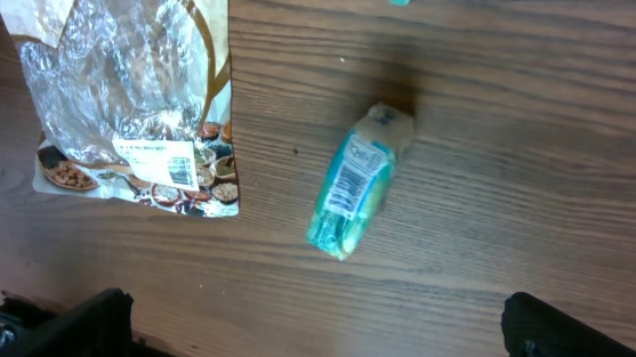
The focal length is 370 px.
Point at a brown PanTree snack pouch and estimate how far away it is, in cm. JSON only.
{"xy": [118, 32], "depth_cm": 21.1}
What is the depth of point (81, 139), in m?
0.24
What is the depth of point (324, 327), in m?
0.31
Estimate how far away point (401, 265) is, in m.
0.25
